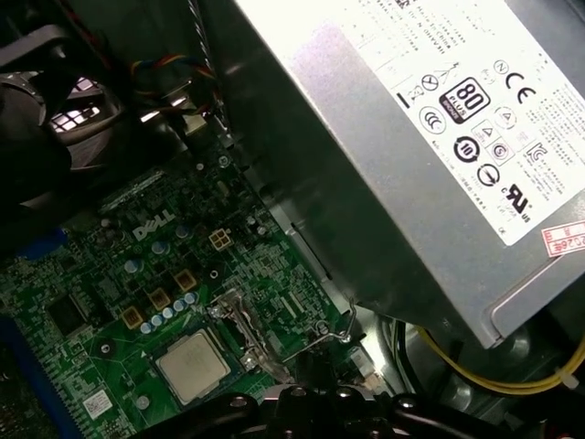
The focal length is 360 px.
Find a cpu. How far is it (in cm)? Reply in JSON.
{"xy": [193, 367], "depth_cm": 20.5}
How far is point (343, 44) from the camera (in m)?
0.091
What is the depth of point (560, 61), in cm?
9.4
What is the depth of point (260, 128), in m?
0.151
